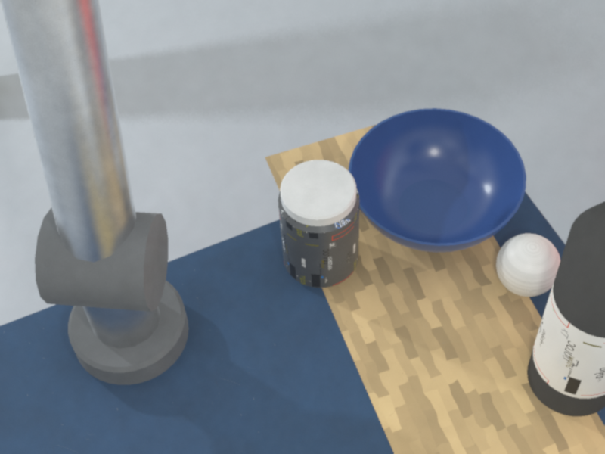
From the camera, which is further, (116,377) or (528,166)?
(528,166)

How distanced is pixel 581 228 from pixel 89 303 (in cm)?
44.4

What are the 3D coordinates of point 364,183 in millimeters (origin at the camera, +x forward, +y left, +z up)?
(1105, -70, 49)

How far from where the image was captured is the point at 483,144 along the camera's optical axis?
3.678 ft

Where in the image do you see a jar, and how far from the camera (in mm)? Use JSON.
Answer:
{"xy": [319, 223], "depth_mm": 966}

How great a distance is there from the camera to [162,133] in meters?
2.106

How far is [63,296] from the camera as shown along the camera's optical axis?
2.936 ft

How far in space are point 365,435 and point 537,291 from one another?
0.234m

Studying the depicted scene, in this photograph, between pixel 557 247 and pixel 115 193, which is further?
pixel 557 247

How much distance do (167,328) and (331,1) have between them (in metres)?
1.500

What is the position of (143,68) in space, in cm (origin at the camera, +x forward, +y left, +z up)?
(222.6, 36.5, 36.3)

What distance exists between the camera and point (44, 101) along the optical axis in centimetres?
76.0

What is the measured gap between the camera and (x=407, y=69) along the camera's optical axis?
219.2cm

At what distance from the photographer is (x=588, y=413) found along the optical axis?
0.958 meters

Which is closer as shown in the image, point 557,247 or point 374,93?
point 557,247

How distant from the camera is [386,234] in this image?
1.033 metres

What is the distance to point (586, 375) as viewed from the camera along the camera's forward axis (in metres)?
0.893

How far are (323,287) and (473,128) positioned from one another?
26.0cm
